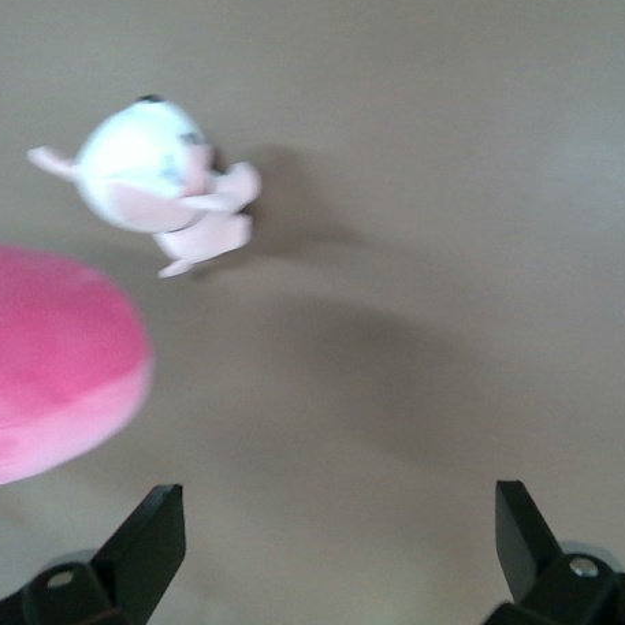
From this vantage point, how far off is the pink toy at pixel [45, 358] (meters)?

0.281

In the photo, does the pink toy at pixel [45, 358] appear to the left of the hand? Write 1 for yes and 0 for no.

1

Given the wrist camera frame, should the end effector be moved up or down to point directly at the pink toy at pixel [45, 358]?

up

